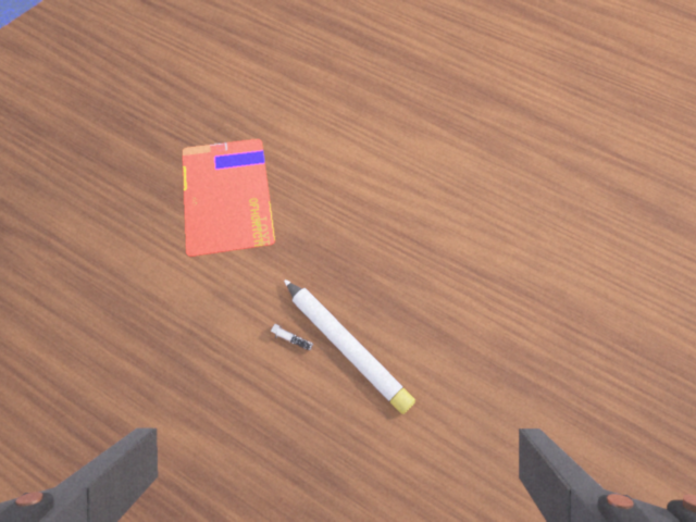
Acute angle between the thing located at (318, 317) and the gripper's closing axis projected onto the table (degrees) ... 46
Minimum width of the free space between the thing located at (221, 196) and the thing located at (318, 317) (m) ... 0.03
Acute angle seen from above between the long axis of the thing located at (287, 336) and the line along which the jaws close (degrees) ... 24
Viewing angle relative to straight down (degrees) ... 28
